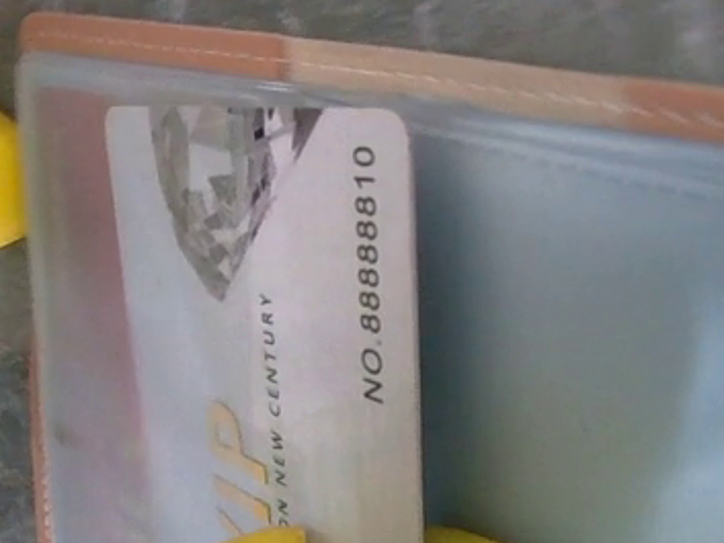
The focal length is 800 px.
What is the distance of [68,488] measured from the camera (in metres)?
0.142

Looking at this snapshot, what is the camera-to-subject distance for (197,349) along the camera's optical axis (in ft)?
0.336

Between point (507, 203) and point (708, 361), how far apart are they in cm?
2.6

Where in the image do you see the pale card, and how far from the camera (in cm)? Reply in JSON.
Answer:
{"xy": [253, 312], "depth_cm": 9.1}

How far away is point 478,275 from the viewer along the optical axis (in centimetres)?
9.0

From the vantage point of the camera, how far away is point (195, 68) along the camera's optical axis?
111mm

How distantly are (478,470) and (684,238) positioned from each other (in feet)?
0.124

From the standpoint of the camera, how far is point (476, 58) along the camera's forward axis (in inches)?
3.33

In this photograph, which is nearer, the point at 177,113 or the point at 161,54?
the point at 177,113

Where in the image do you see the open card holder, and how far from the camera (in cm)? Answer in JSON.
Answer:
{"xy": [620, 113], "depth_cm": 7.7}

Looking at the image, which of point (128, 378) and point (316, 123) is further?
point (128, 378)

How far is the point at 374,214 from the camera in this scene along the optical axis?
75 mm

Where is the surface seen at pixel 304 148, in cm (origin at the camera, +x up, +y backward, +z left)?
(1.2, -7.9, 0.6)

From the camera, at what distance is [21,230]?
0.141 metres

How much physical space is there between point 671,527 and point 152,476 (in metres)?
0.074

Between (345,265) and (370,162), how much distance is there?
11mm

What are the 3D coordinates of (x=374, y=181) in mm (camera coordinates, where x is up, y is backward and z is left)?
(8, -74, -1)

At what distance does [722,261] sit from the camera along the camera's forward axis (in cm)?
7.4

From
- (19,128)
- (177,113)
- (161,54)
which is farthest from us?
(19,128)
